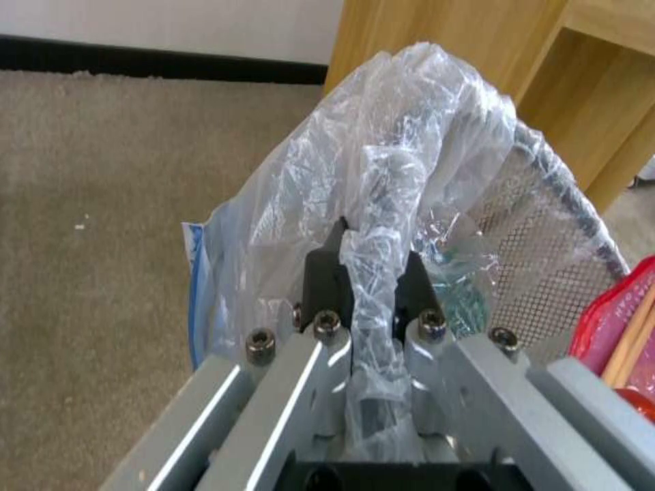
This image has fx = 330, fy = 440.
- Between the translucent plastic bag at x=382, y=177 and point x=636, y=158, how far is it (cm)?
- Around 95.4 cm.
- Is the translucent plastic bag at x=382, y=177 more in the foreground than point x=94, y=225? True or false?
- True.
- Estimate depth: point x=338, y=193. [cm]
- Around 12.5 cm.
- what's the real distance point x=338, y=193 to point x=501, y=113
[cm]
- Around 8.8 cm.
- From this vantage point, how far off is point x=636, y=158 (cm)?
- Around 75.3 cm.
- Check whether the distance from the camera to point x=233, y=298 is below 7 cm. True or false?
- False.
